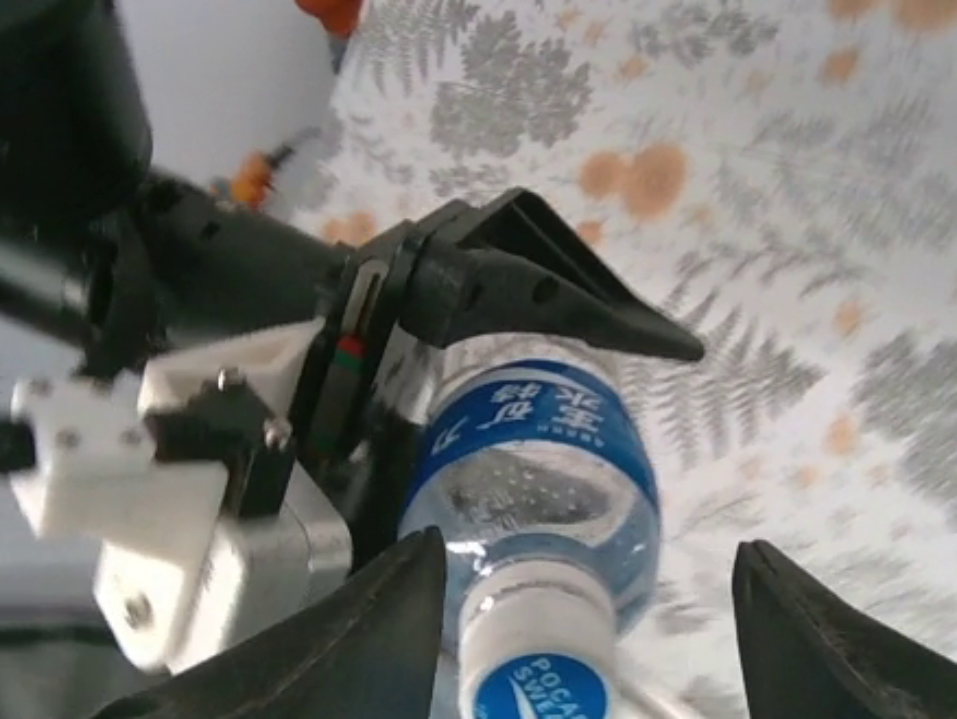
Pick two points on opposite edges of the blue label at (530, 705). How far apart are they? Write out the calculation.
Actual span ≈ 2.4 cm
Opposite edges: (475, 705), (608, 705)
Apparent span = 608 − 475 = 133 px
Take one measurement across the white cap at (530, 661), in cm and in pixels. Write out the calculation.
Actual span ≈ 2.9 cm
Opposite edges: (459, 661), (615, 661)
Apparent span = 615 − 459 = 156 px
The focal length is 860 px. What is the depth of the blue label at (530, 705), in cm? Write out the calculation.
Distance = focal length × actual span ÷ apparent span = 860 × 2.4 ÷ 133 = 15.5 cm
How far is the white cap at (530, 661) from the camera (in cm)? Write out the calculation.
Distance = focal length × actual span ÷ apparent span = 860 × 2.9 ÷ 156 = 16.0 cm
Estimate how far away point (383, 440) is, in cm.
21.1
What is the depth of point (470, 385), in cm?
20.3
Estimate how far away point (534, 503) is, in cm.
18.0
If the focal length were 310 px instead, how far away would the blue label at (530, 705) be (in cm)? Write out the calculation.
Distance = focal length × actual span ÷ apparent span = 310 × 2.4 ÷ 133 = 5.6 cm
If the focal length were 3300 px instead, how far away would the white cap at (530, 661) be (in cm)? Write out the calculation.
Distance = focal length × actual span ÷ apparent span = 3300 × 2.9 ÷ 156 = 61.3 cm
